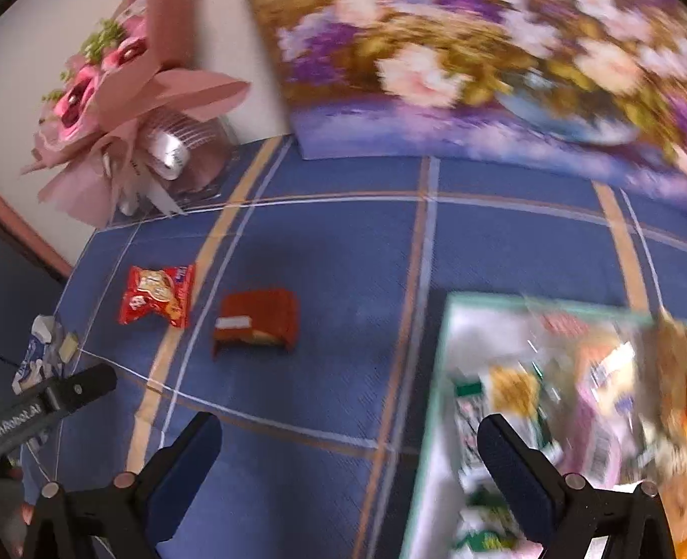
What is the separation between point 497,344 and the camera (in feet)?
0.62

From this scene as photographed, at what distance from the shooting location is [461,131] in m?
0.28

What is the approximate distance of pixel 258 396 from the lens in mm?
220

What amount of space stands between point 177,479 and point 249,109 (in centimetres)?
46.6

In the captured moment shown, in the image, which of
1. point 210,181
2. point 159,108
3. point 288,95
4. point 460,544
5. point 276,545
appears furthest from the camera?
point 210,181

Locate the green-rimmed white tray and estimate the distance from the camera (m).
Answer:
(434, 422), 0.158 m

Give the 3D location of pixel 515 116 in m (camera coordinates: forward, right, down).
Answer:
(0.248, 0.172, -0.173)

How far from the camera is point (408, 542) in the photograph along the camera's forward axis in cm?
13.7

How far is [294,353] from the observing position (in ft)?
0.76

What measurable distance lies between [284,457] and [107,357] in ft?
0.89

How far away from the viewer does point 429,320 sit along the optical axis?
21.9 cm

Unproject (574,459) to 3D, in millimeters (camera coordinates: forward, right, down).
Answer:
(106, 121, 88)

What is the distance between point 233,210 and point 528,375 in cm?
34.5

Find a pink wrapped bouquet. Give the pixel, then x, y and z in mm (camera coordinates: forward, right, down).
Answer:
[140,115], at (207, -180, -156)

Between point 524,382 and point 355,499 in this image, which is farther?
point 355,499

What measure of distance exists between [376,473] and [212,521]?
0.455 ft

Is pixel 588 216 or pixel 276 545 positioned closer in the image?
pixel 276 545

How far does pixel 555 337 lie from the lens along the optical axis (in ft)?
0.49

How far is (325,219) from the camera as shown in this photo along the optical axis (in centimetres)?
30.2

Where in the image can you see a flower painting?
[492,65]
